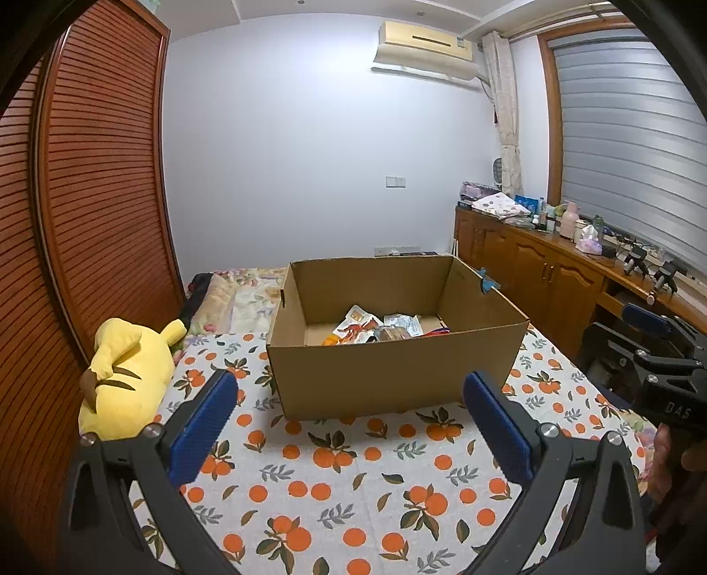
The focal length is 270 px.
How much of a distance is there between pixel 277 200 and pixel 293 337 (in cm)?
184.0

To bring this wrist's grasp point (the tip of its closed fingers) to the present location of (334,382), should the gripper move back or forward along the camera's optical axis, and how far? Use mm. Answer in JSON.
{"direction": "forward", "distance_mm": 146}

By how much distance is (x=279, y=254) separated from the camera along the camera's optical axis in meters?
2.161

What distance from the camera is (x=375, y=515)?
0.195 meters

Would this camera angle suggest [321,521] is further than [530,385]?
No

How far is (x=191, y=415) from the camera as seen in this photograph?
0.073 metres

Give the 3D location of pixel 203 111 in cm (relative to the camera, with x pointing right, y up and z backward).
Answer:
(-114.1, 139.6, -149.5)

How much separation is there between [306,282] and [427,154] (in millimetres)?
2020

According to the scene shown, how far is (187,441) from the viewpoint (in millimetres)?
65

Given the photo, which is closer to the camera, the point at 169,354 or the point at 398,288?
the point at 398,288

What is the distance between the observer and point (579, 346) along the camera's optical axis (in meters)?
1.066

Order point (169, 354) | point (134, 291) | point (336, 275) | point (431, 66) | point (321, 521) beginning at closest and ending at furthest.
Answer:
1. point (321, 521)
2. point (336, 275)
3. point (169, 354)
4. point (134, 291)
5. point (431, 66)

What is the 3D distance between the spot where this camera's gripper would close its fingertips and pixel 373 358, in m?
0.139

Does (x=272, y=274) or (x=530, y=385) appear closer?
(x=530, y=385)

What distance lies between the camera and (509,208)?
1.661 metres

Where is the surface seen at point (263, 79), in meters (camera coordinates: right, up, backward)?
(-0.669, 1.610, -1.487)

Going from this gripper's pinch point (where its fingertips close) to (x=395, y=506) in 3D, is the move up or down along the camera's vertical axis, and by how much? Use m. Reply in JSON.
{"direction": "down", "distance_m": 0.173}

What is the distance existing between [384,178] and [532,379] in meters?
1.992

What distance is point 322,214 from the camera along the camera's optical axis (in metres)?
2.083

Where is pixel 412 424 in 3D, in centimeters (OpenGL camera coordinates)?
(7.4, -15.9, -29.9)

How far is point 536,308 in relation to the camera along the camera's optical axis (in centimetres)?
141.3

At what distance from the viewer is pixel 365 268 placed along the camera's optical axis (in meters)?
0.472

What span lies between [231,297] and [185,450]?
1.124 metres

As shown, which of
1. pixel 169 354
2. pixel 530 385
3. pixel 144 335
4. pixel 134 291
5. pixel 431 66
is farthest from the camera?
pixel 431 66

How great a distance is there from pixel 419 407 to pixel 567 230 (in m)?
1.705

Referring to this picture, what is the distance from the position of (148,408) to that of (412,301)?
0.567 metres

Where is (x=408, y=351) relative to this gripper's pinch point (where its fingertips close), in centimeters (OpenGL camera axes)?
(5.7, -2.4, -13.6)
